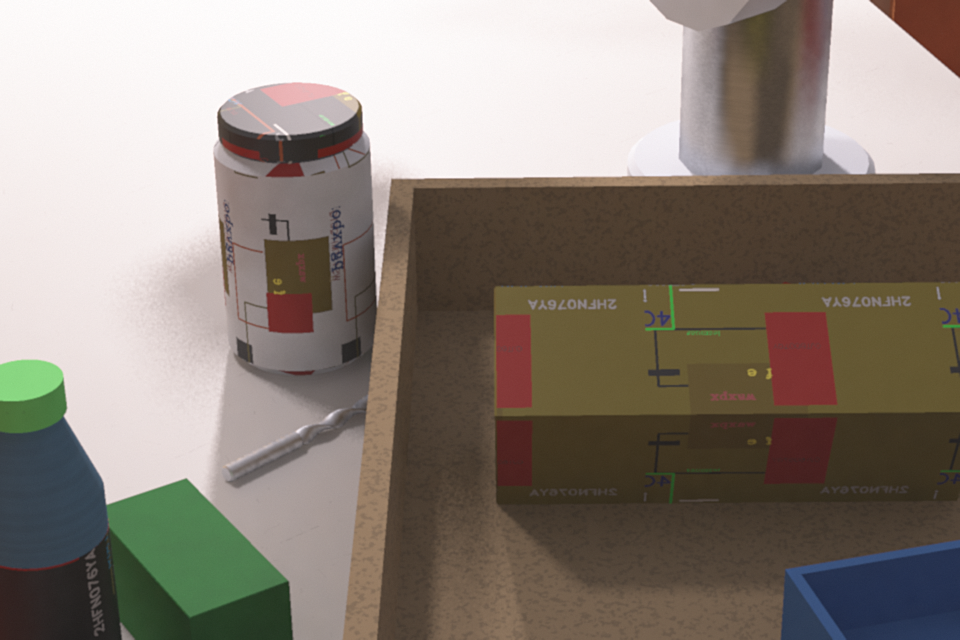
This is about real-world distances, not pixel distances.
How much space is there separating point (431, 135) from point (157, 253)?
22.4cm

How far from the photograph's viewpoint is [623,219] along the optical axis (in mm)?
1098

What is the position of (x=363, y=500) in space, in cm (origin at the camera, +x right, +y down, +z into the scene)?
(-4.6, 7.1, 83.1)

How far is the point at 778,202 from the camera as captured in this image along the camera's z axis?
109.3cm

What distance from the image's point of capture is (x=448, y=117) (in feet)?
4.484

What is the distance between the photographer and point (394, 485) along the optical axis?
879mm

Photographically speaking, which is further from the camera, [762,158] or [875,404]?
[762,158]

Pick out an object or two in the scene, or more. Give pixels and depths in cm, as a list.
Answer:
- box (727, 393): 90.9 cm

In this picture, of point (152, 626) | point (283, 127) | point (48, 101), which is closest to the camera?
point (152, 626)

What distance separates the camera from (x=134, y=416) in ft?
3.404

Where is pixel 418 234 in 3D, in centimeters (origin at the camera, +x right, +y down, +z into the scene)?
(-3.2, -4.5, 110.3)

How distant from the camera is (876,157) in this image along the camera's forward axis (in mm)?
1301

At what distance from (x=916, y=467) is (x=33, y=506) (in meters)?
0.397

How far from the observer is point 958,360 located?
91.8 cm

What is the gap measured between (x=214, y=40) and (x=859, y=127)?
18.21 inches

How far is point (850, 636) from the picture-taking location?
862 millimetres

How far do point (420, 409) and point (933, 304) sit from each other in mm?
255

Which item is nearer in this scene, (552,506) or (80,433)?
(552,506)
